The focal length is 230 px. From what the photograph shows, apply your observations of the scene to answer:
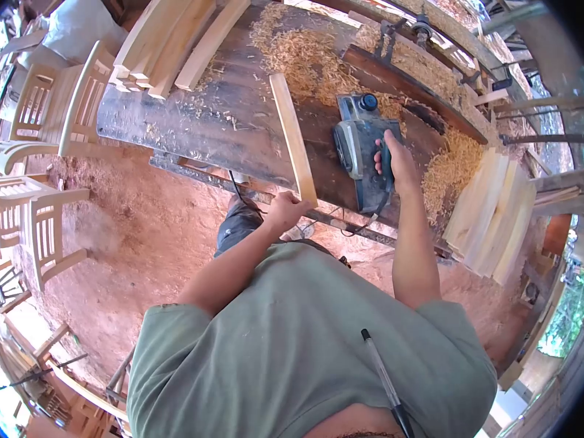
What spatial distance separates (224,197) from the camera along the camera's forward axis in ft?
4.220

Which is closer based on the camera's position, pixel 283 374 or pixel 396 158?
pixel 283 374

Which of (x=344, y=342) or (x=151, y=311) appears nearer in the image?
(x=344, y=342)

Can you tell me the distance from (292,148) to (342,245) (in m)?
0.978

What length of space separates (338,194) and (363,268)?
3.256 ft

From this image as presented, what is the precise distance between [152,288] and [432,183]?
5.683 ft

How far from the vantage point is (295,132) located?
53.0 cm

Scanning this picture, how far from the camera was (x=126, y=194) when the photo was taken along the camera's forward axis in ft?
3.963

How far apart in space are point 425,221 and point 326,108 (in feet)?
1.295

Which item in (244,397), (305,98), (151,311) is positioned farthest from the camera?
(305,98)

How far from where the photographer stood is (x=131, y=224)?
1.248m

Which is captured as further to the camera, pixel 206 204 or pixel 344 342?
pixel 206 204

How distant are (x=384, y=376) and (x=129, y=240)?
164.6cm

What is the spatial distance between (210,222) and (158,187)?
1.399 feet

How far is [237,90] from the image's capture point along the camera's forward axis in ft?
1.756

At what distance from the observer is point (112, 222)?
1.215 meters

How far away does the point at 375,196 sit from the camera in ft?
1.943

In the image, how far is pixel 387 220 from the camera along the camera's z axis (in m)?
0.634

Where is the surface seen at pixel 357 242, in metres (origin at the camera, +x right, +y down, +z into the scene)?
(0.410, 0.148, 1.356)

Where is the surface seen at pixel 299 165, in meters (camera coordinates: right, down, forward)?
(0.020, -0.132, 0.547)

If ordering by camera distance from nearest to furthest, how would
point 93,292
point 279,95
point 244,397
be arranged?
point 244,397 < point 279,95 < point 93,292

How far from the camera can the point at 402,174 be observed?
0.413m

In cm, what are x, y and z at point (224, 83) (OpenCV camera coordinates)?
(-18.3, -38.1, 52.6)
